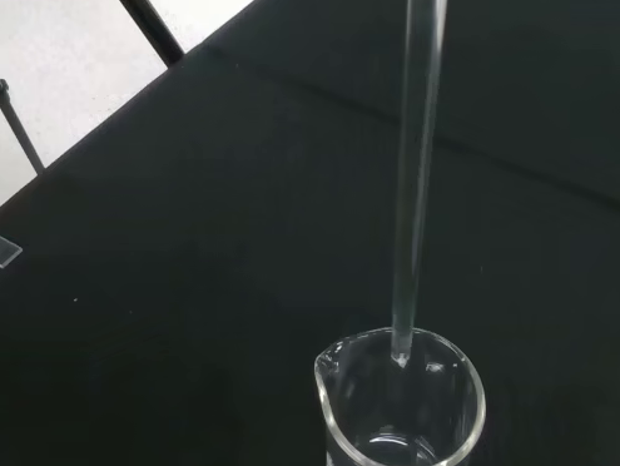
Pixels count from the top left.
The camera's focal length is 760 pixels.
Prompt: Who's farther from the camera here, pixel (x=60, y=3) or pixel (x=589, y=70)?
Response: pixel (x=60, y=3)

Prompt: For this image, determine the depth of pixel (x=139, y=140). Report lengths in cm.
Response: 56.5 centimetres

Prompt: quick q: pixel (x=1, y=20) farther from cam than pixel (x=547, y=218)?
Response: yep

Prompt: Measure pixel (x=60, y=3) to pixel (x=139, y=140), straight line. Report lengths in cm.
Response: 131.9 centimetres

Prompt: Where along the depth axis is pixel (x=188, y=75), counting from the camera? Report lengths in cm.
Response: 61.4 centimetres

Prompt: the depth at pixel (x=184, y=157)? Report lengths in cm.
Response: 55.2 centimetres

